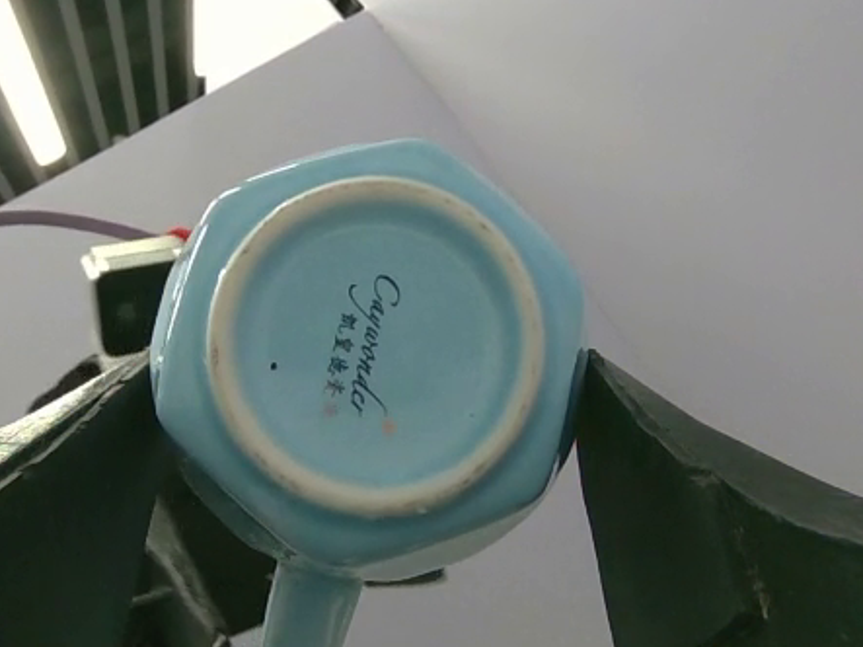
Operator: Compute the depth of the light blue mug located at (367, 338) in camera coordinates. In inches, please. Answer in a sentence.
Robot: The estimated depth of the light blue mug located at (367, 338) from the camera is 4.3 in.
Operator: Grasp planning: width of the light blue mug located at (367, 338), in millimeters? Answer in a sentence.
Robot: The light blue mug located at (367, 338) measures 60 mm across.
